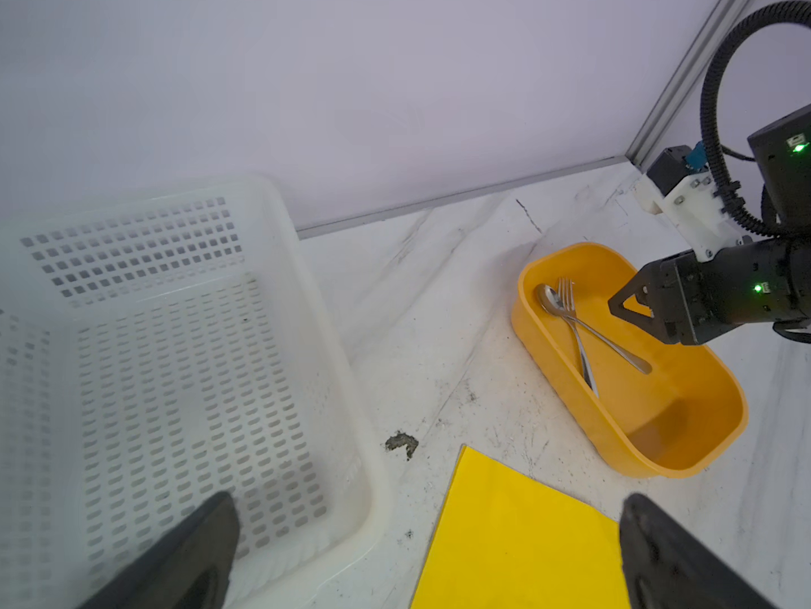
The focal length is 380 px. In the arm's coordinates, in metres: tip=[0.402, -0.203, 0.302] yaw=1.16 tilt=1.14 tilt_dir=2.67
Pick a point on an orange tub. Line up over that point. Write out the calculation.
Orange tub: pixel (663, 420)
Where the gripper would land: (385, 592)
Error right in the picture ~ 0.303 m
Error up in the picture ~ 0.144 m
Picture right, in the arm's axes = (cos(yaw), sin(yaw)) = (cos(1.16), sin(1.16)) = (0.399, 0.917)
Picture up, in the arm's axes = (-sin(yaw), cos(yaw)) = (-0.917, 0.399)
Move = error right * picture right + error up * picture up = 0.303 * (0.399, 0.917) + 0.144 * (-0.917, 0.399) = (-0.011, 0.335) m
Target = tip + move = (0.402, -0.203) + (-0.011, 0.335) = (0.391, 0.132) m
Distance to move = sqrt((-0.011)**2 + 0.335**2) = 0.335 m
Lined up before the move (within 0.02 m)? 0.335 >= 0.02, so no
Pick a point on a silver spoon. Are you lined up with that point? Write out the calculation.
Silver spoon: pixel (546, 295)
Where the gripper would land: (385, 592)
Error right in the picture ~ 0.184 m
Error up in the picture ~ 0.282 m
Picture right, in the arm's axes = (cos(yaw), sin(yaw)) = (cos(1.16), sin(1.16)) = (0.399, 0.917)
Picture up, in the arm's axes = (-sin(yaw), cos(yaw)) = (-0.917, 0.399)
Move = error right * picture right + error up * picture up = 0.184 * (0.399, 0.917) + 0.282 * (-0.917, 0.399) = (-0.185, 0.281) m
Target = tip + move = (0.402, -0.203) + (-0.185, 0.281) = (0.217, 0.078) m
Distance to move = sqrt((-0.185)**2 + 0.281**2) = 0.336 m
Lined up (within 0.02 m)? 0.336 >= 0.02, so no
